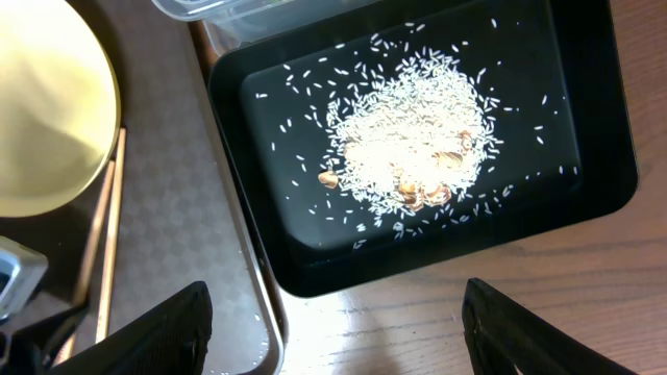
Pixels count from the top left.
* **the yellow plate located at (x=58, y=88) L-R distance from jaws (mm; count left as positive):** +220
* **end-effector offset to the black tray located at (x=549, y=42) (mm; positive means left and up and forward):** -169, +65, +213
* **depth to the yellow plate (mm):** 269
